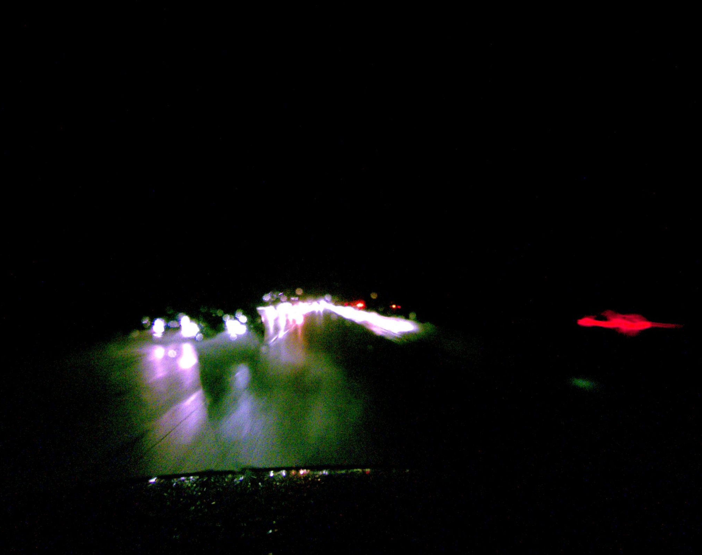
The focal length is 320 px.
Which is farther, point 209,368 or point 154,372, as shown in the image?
point 209,368

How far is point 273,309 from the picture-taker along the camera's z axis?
55.5 m

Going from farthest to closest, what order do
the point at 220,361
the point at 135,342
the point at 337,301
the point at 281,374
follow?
the point at 135,342
the point at 220,361
the point at 281,374
the point at 337,301

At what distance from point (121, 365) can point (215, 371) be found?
3.42 meters

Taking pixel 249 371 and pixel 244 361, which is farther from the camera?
pixel 244 361

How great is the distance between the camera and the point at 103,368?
820 centimetres

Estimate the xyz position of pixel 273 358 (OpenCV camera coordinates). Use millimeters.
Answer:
(-2420, 2519, 9542)

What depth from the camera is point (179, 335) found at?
44.7 ft

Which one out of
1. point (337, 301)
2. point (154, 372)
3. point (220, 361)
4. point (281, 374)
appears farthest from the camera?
point (220, 361)

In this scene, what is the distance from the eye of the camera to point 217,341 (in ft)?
31.0

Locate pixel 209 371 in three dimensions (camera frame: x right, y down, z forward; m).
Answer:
(-3.67, 2.44, 7.74)

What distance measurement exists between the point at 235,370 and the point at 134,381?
231 cm

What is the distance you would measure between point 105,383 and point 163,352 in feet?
15.7

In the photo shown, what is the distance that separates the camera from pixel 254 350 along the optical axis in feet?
36.9

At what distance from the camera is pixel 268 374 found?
725 cm

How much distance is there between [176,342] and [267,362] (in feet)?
24.1

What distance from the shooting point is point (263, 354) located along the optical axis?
1029cm

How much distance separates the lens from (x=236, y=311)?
11.4 metres

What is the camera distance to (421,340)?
30.5 feet

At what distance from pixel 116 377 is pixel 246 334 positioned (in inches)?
146

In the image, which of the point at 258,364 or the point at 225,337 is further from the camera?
the point at 225,337

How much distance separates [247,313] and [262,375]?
187 inches

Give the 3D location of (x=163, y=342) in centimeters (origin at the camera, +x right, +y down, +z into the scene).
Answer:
(-843, 288, 1330)
